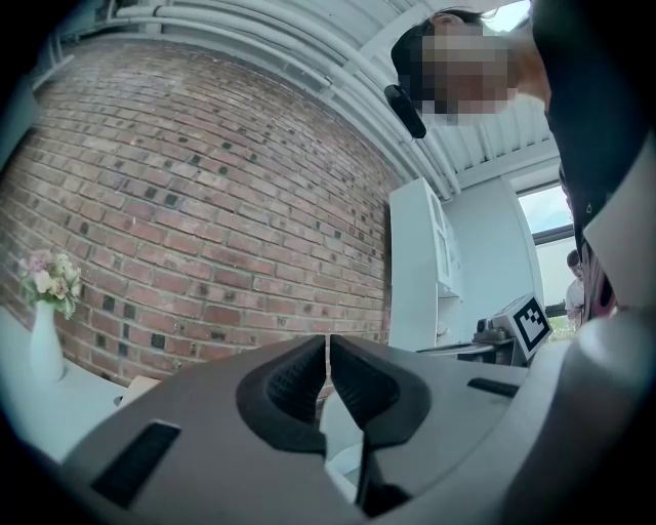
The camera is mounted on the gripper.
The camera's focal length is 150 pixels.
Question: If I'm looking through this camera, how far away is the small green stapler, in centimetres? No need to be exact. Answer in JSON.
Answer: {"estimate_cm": null}

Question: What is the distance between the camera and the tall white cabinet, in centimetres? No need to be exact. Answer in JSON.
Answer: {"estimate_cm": 78}

